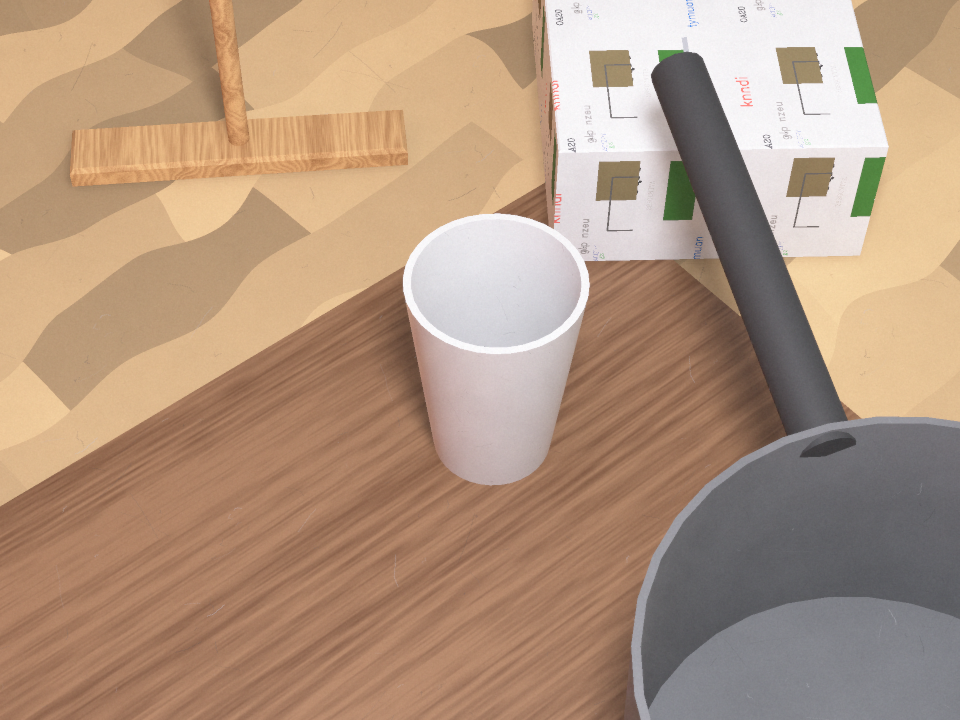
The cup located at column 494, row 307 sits 72.9 centimetres from the camera.
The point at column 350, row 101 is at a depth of 88.3 centimetres.
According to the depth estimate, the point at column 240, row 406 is 76.2 centimetres from the camera.
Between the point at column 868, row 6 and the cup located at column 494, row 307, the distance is 32.9 centimetres.
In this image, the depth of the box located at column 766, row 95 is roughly 78.3 centimetres.
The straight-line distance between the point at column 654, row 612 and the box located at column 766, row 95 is 27.9 centimetres.
